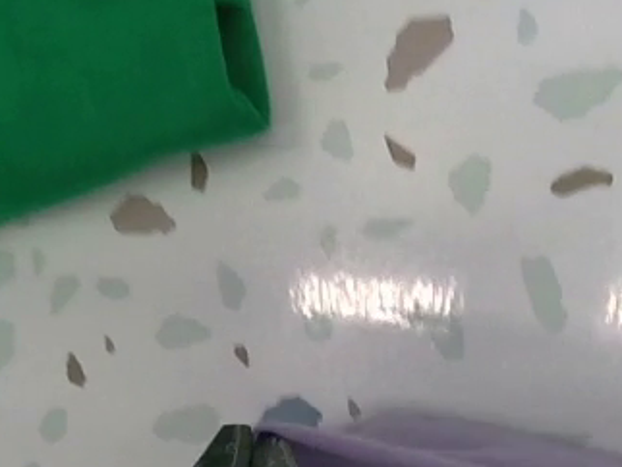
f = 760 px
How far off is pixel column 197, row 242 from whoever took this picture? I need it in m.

0.214

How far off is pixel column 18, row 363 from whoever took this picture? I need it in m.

0.227

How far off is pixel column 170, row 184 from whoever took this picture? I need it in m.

0.218

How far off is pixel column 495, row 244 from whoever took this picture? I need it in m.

0.190

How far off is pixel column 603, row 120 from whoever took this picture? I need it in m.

0.186

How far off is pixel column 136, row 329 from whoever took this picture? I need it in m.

0.217

